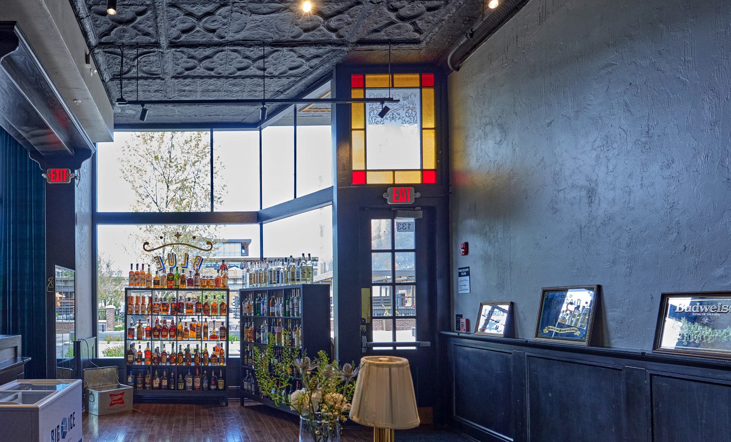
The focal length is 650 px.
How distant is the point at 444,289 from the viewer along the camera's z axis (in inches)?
304

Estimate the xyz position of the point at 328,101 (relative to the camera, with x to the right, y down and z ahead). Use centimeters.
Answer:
(-43, -135, 734)

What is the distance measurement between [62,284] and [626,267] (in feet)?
20.5

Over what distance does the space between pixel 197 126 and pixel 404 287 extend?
14.6ft

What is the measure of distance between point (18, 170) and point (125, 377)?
3.51m

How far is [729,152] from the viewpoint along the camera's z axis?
3868mm

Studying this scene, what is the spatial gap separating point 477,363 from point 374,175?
249 centimetres

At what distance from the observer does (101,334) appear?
976 cm

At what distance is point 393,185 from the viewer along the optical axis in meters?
7.76

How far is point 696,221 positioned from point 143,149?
8121mm

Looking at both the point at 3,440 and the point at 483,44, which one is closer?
the point at 3,440

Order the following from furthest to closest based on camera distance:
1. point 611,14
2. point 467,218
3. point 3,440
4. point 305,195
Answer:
1. point 305,195
2. point 467,218
3. point 611,14
4. point 3,440

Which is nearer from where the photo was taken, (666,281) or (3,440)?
(3,440)

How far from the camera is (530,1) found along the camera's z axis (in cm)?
606

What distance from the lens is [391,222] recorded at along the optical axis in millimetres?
7796

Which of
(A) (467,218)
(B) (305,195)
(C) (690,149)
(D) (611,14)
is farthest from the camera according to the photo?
(B) (305,195)

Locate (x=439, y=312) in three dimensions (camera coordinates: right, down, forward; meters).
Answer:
(0.86, 1.08, 7.70)

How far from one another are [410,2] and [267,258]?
14.0ft

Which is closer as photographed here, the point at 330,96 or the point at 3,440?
the point at 3,440

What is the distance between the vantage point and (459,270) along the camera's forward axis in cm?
756

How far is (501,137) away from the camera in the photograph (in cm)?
663

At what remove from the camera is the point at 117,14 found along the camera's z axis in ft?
20.0

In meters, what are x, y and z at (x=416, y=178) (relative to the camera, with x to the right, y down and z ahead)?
(0.59, -0.51, 7.81)
